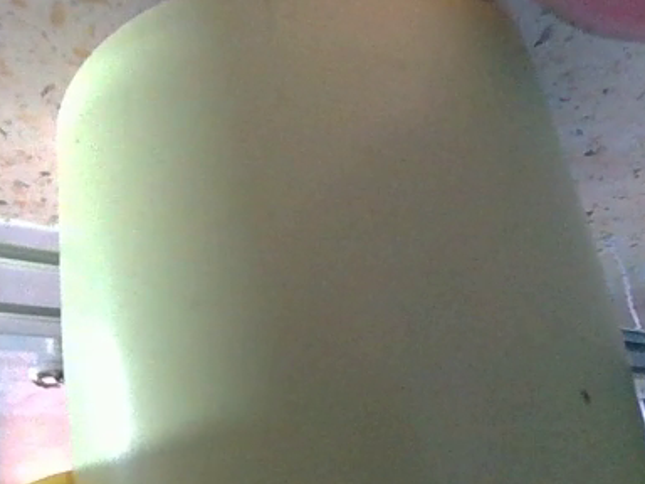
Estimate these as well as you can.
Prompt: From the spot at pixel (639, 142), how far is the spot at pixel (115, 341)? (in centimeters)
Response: about 11.4 cm

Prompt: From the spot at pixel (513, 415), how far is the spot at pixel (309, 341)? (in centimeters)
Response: about 2.3 cm

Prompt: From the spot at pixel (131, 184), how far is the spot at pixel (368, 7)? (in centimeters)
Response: about 3.6 cm

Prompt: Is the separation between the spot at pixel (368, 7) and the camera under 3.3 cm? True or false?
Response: false

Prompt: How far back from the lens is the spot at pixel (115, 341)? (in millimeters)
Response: about 77 mm

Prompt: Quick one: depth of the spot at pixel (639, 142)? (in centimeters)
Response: about 13.6 cm

